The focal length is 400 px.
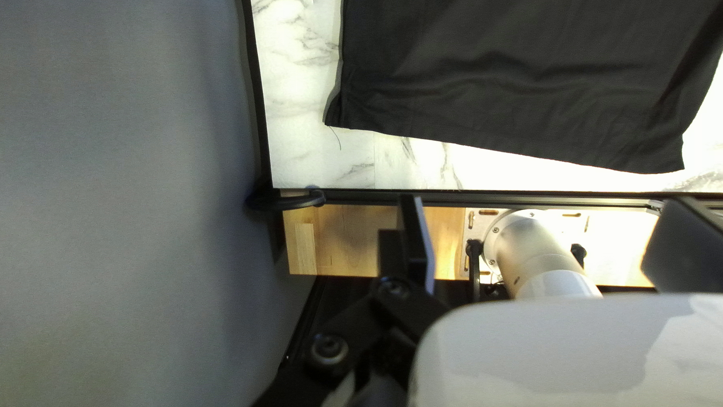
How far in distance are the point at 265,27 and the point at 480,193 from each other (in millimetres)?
373

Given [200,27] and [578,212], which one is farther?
[578,212]

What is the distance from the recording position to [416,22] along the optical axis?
1.698 feet

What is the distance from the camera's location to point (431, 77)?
54.1 centimetres

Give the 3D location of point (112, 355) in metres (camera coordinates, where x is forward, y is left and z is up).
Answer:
(0.346, 0.211, -0.118)

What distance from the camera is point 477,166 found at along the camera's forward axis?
1.932ft

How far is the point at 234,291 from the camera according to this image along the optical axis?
580 mm

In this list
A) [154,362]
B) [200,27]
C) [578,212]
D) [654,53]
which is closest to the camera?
[154,362]

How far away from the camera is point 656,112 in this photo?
0.531 m

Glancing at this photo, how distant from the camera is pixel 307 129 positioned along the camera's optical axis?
1.941 ft

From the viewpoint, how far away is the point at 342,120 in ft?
1.894

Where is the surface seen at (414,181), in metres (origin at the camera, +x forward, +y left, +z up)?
(0.607, -0.075, 0.049)

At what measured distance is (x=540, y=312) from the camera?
0.262 ft

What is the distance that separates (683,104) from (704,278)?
528mm

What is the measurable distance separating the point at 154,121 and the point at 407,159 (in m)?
0.331

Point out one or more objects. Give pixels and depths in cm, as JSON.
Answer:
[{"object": "black rail", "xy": [451, 199], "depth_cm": 60.4}]

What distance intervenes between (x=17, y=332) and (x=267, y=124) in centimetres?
39.7

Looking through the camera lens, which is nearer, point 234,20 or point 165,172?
point 165,172
